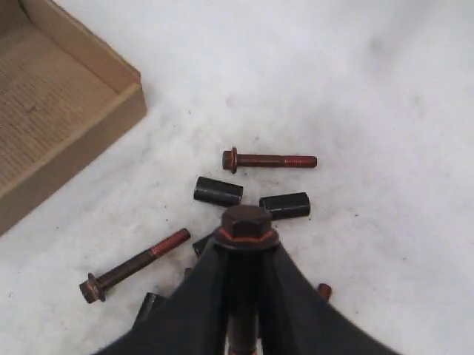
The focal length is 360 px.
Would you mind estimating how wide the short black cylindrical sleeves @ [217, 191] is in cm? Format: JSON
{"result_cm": 2}
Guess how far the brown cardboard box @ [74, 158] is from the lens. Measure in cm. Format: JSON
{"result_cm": 26}
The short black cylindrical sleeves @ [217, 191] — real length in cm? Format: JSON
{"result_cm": 4}
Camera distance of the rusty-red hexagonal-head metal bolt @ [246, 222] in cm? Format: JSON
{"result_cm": 10}
